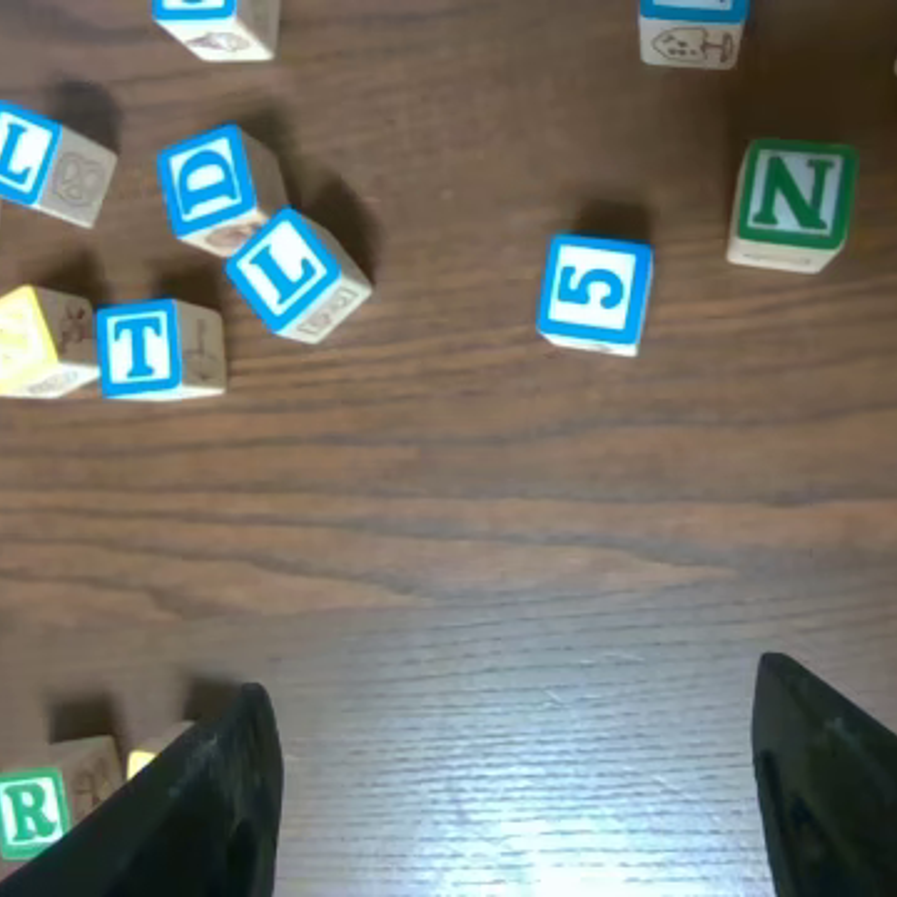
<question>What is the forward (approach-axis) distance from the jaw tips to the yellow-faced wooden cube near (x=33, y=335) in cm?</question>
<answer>about 19.5 centimetres</answer>
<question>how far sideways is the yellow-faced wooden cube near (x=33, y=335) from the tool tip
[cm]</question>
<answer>left 16.0 centimetres</answer>
